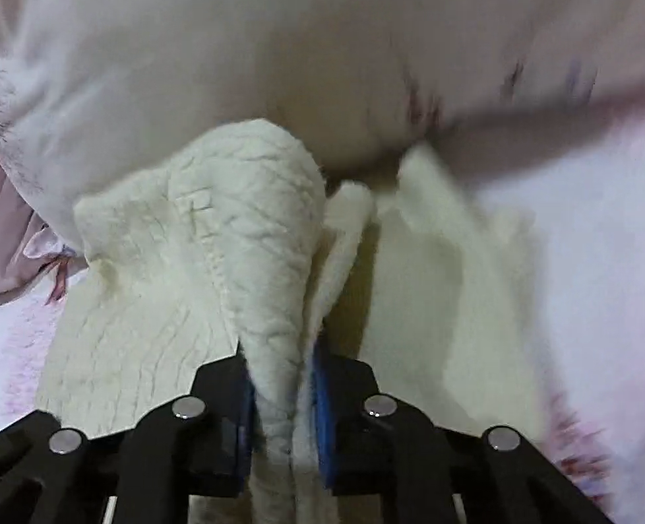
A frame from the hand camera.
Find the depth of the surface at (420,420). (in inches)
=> about 2.9 in
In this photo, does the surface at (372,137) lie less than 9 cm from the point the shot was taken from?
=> no
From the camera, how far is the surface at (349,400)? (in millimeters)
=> about 81 mm
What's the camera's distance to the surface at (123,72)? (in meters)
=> about 0.149 m
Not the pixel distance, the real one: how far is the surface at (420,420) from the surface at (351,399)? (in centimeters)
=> about 1.5 cm
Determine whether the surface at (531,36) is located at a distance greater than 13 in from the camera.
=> no
